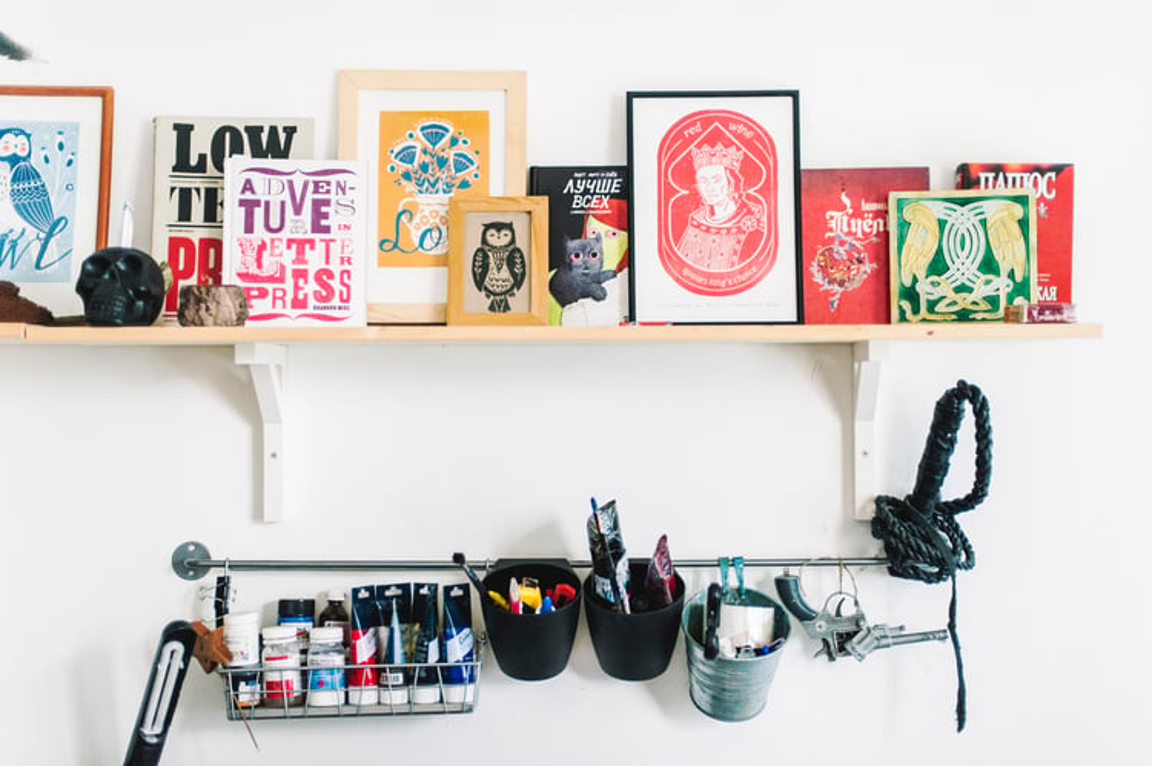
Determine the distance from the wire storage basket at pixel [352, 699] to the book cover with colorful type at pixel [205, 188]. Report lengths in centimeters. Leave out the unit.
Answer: 64.4
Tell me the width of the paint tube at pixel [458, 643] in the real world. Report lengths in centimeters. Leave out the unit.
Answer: 3.5
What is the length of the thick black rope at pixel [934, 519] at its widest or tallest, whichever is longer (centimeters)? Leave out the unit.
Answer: 41.5
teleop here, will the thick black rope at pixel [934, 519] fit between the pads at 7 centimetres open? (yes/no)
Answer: no
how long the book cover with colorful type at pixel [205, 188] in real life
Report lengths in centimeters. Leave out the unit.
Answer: 26.7
